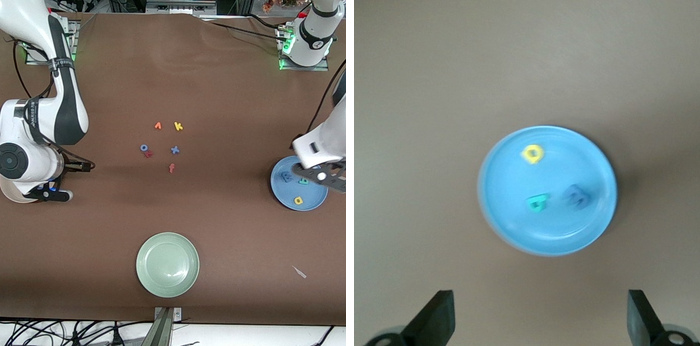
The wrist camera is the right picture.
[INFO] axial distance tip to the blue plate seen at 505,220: 0.288 meters
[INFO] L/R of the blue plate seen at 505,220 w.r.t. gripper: left
